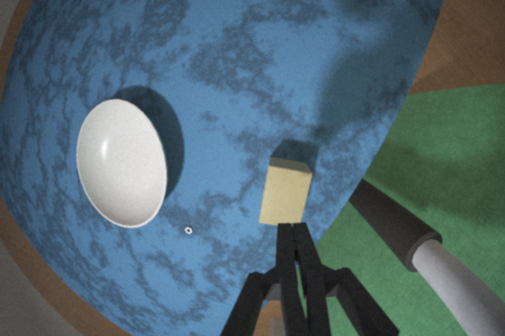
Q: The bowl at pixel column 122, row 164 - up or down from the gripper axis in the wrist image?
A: Up.
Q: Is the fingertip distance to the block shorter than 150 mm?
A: Yes.
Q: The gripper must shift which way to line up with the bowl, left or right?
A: Left.
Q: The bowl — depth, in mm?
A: 263 mm.
